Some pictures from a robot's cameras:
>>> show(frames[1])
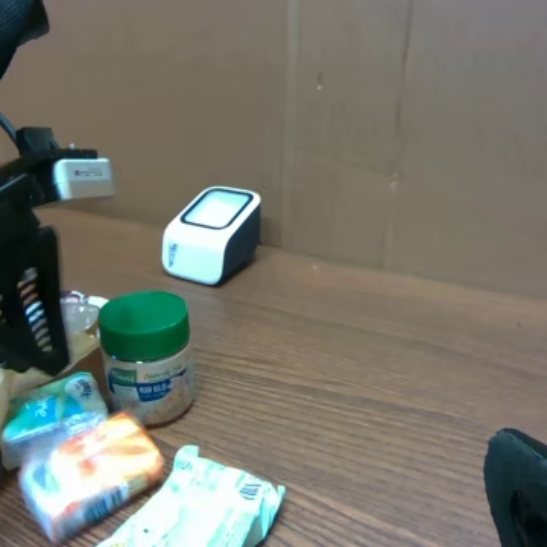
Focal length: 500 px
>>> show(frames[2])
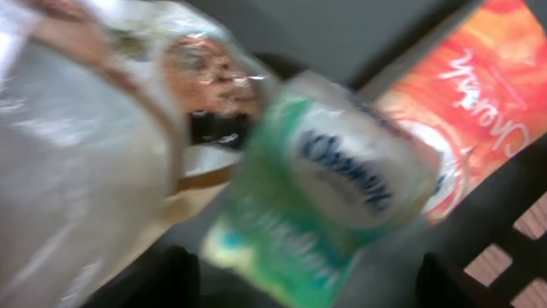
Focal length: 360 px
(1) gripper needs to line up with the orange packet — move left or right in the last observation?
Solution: right
